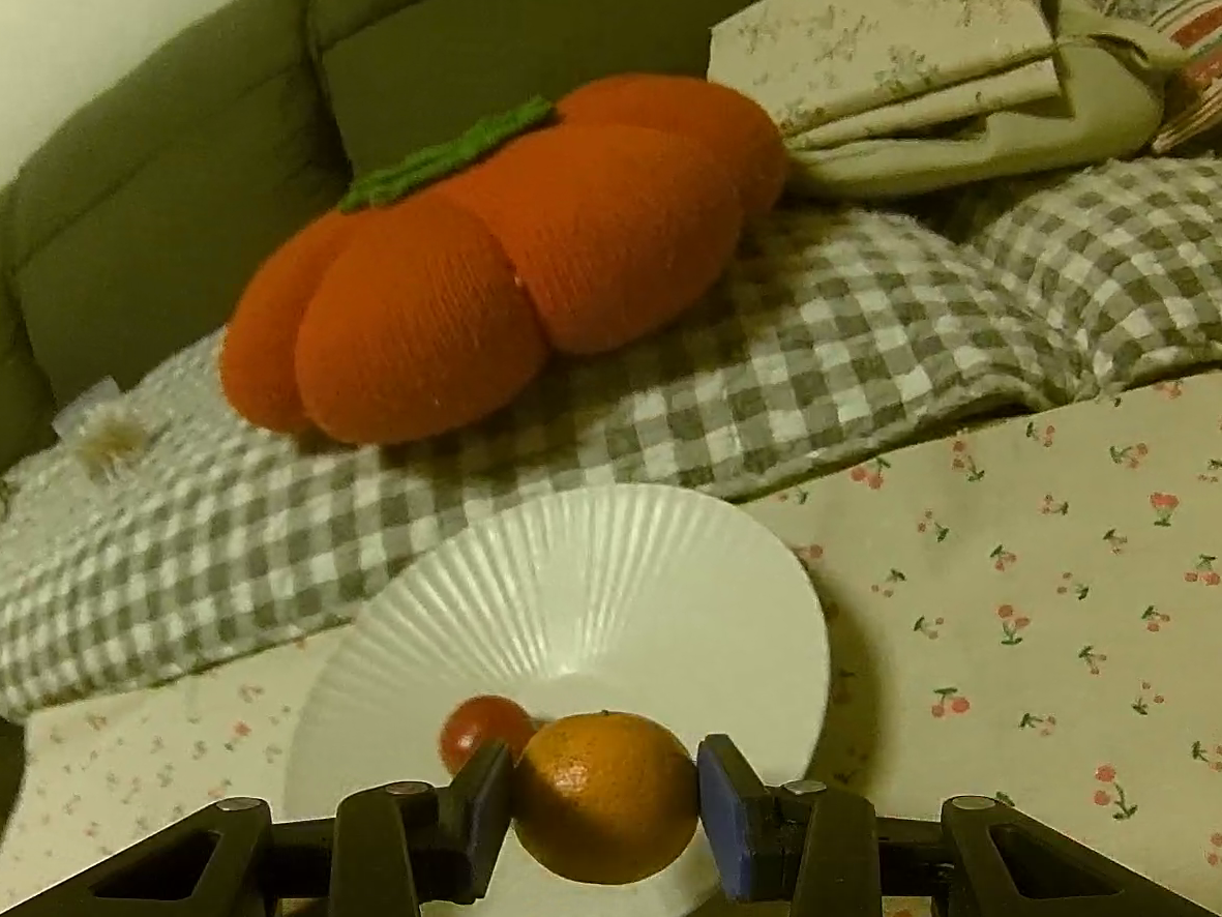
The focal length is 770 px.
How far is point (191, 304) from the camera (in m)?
0.815
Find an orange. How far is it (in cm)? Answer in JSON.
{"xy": [606, 796], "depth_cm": 12.0}
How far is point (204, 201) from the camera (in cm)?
76.0
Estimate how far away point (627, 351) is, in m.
0.385
